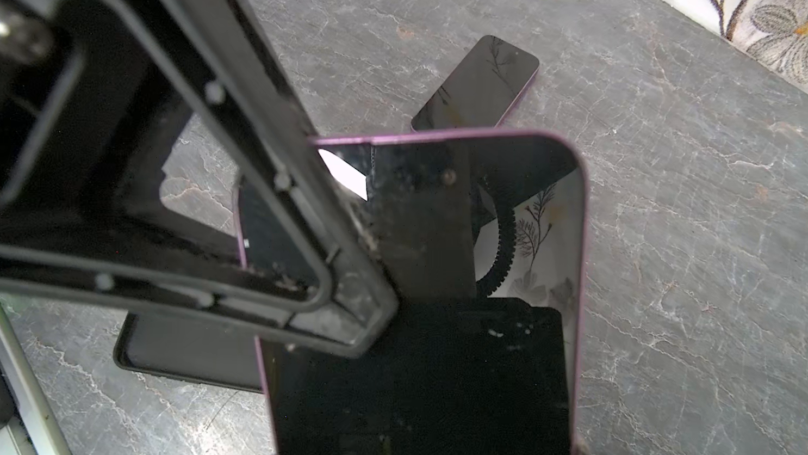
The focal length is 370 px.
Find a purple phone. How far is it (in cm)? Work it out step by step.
Location: (474, 98)
Opposite edges: (451, 73), (504, 118)
Size in the image = sqrt((504 - 451)^2 + (118 - 73)^2) = 70 px
Physical size: about 7.2 cm
Depth = focal length * physical size / size in the image = 370 * 7.2 / 70 = 38.1 cm
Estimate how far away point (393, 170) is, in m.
0.084
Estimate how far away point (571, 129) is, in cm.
36.8
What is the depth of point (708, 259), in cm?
32.1
